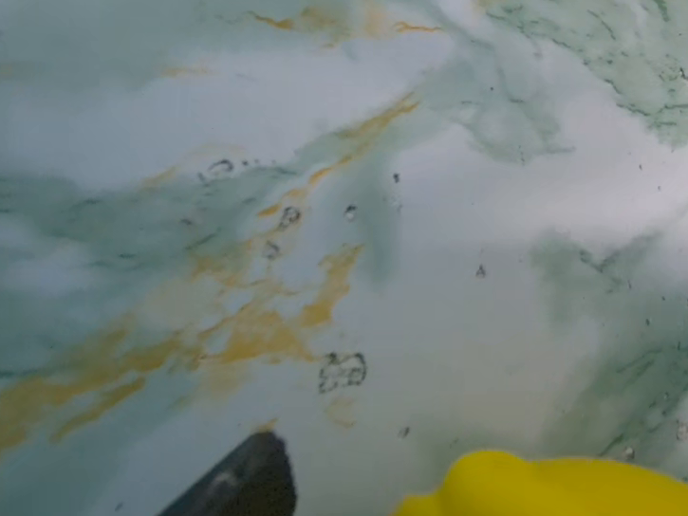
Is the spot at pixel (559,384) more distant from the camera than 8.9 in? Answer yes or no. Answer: No.
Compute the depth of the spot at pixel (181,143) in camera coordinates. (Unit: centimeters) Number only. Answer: 12.4
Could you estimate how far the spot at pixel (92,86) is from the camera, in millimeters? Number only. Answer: 119
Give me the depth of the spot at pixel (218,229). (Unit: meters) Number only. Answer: 0.128
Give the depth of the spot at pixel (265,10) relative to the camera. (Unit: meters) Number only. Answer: 0.121
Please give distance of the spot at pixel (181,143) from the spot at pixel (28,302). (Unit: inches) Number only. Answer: 1.2
